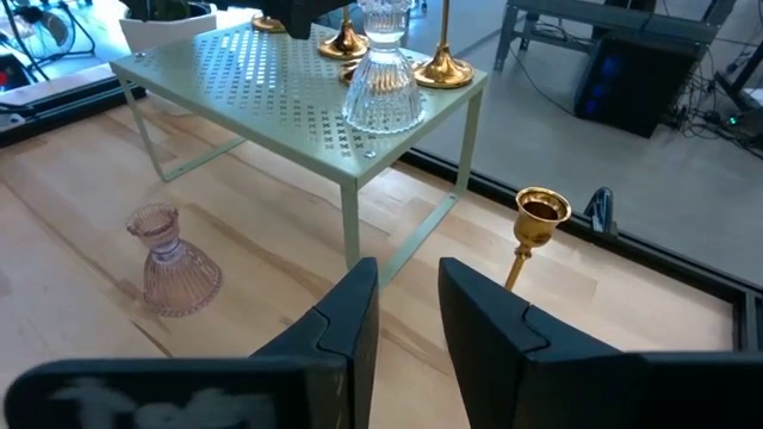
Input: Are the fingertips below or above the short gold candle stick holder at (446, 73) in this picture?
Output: below
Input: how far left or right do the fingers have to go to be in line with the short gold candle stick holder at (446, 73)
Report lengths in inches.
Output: right 2.1
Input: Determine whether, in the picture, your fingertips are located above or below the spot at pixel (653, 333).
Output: above
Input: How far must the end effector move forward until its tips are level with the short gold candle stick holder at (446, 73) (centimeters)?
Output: 30.0
